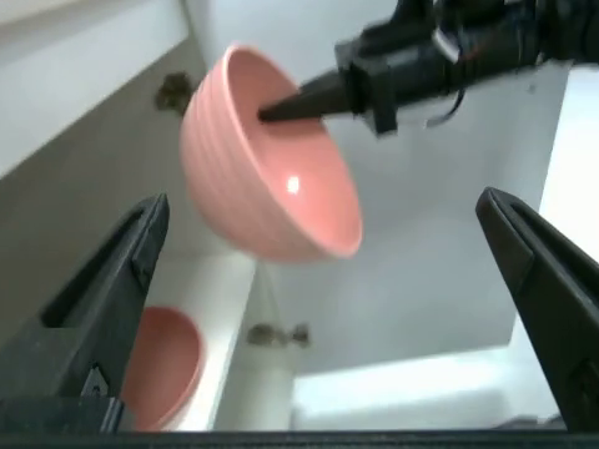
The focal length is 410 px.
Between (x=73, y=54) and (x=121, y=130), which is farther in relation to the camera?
(x=121, y=130)

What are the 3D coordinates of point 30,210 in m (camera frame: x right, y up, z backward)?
(-0.375, 0.020, -0.566)

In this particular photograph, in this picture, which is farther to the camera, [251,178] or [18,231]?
[18,231]

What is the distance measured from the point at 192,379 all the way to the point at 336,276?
0.263 meters

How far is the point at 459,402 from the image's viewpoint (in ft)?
2.609

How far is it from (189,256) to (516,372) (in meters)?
0.699

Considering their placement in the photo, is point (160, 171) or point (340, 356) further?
point (340, 356)

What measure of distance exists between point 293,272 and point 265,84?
33.4 cm

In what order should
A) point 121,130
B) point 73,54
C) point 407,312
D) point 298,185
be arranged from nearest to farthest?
point 73,54, point 298,185, point 121,130, point 407,312

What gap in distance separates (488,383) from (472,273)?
1.148 ft

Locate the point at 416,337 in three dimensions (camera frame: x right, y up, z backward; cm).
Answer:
(19.6, -19.0, -68.0)

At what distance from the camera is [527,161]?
51.3cm

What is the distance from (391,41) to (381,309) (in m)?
0.443

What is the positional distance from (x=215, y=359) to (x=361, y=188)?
0.898ft

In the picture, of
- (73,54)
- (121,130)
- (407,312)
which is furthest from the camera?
(407,312)

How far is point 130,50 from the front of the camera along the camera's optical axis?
0.858ft

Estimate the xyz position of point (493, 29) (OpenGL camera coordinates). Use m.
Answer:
(0.136, 0.136, -0.285)

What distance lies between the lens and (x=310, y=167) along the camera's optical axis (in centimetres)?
34.3

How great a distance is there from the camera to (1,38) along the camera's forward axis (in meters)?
0.154

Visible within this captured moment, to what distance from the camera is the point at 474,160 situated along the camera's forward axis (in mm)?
510

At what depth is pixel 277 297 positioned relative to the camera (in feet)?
2.051

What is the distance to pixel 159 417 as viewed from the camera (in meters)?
0.394

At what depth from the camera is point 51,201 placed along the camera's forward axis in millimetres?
559
